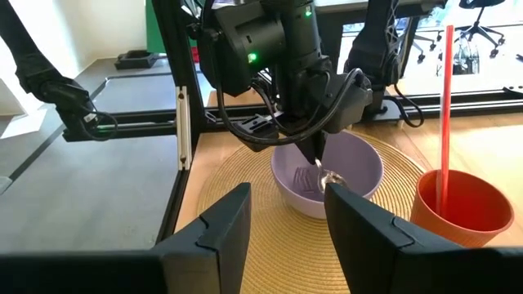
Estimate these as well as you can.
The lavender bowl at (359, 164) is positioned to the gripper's right.
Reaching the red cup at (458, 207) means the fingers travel 20.2 cm right, 11.0 cm down and 15.4 cm forward.
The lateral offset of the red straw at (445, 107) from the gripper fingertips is 17.7 cm right.
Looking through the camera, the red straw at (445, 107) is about 27.6 cm away.
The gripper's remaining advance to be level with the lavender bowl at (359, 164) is 25.6 cm.
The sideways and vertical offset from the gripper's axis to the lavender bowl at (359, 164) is 12.4 cm right and 10.3 cm down.
